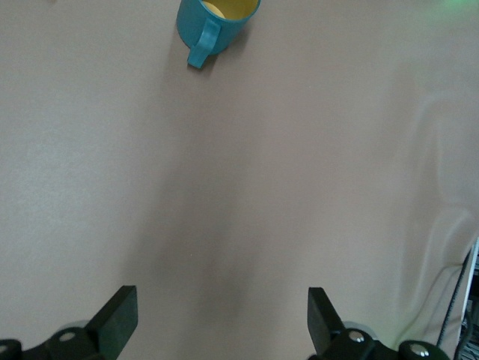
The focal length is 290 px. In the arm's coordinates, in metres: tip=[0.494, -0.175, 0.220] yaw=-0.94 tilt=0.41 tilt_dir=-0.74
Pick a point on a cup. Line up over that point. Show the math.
Cup: pixel (208, 24)
Spot straight below the gripper: (165, 231)
Gap right in the picture ≈ 0.039 m
Gap up in the picture ≈ 0.234 m
Picture right, in the arm's axes = (cos(yaw), sin(yaw)) = (cos(-0.94), sin(-0.94)) = (0.590, -0.808)
Picture up, in the arm's axes = (-sin(yaw), cos(yaw)) = (0.808, 0.590)
Move = gap right × picture right + gap up × picture up = 0.039 × (0.590, -0.808) + 0.234 × (0.808, 0.590) = (0.212, 0.107) m
New position = tip + move = (0.494, -0.175) + (0.212, 0.107) = (0.706, -0.068) m
Distance to move = √(0.212² + 0.107²) = 0.237 m
Already lined up (within 0.02 m)? 0.237 ≥ 0.02, so no
